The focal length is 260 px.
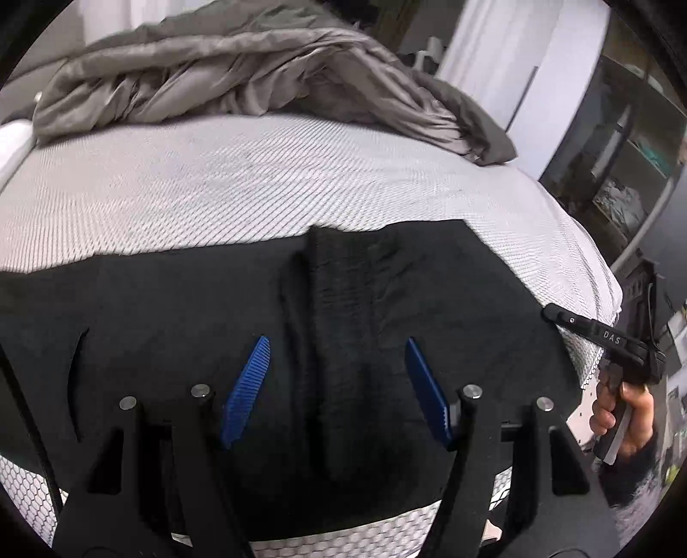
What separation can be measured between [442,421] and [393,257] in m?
0.206

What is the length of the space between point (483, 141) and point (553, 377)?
32.75 inches

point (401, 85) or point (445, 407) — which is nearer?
point (445, 407)

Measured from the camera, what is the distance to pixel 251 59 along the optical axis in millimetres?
415

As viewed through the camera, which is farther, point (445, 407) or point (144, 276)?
point (144, 276)

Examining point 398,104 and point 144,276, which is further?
point 398,104

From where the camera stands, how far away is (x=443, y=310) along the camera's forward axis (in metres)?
0.232

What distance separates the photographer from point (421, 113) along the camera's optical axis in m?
0.654

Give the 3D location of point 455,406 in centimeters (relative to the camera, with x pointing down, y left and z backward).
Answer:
(4.0, -3.5, -6.8)

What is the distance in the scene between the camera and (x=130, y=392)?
11.0cm

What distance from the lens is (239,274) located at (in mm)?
214

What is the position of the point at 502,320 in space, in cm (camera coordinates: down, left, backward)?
(5.0, -17.2, -24.2)

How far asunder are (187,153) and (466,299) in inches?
17.65

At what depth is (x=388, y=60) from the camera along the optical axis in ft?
1.692

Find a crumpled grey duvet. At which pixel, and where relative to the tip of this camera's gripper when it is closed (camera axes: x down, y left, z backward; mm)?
[240, 77], offset (-455, 212, -302)

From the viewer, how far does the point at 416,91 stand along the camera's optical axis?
1.990 feet

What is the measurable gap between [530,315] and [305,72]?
64.0 cm

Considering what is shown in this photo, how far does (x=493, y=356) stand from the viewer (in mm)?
205

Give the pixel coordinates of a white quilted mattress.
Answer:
[214,184]
